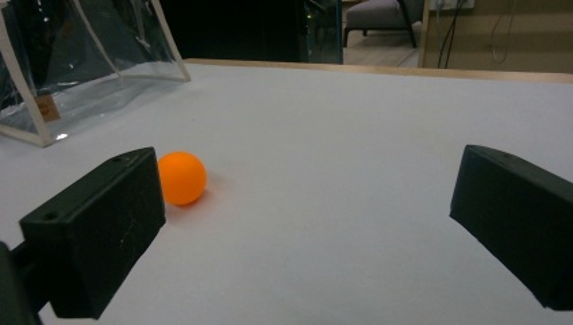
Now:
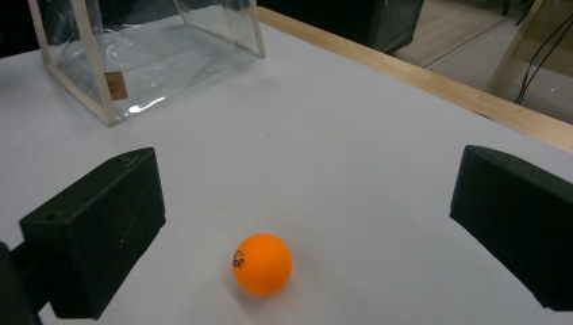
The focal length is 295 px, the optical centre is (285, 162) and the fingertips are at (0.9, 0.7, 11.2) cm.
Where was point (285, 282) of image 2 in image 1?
[206, 193]
